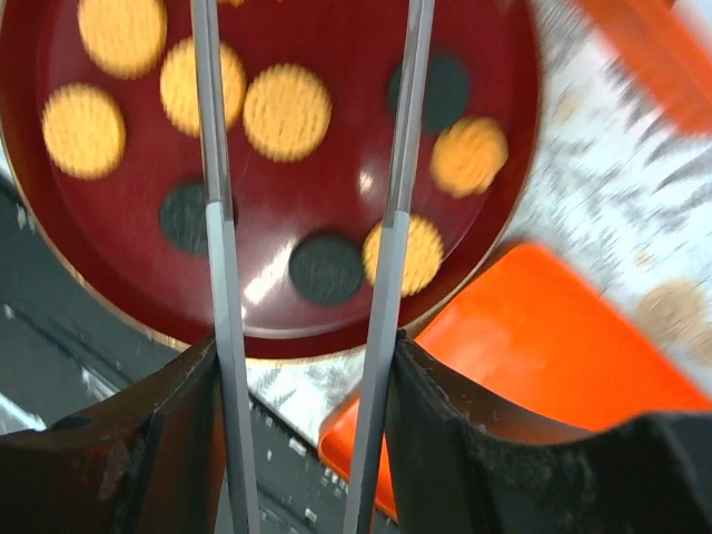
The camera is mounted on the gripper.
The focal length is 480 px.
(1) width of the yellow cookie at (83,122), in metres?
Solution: about 0.048 m
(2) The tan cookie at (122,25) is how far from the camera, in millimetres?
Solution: about 263 mm
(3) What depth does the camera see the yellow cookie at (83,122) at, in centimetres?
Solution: about 27.7 cm
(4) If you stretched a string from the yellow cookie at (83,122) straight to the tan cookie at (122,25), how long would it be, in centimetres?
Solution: about 5.9 cm
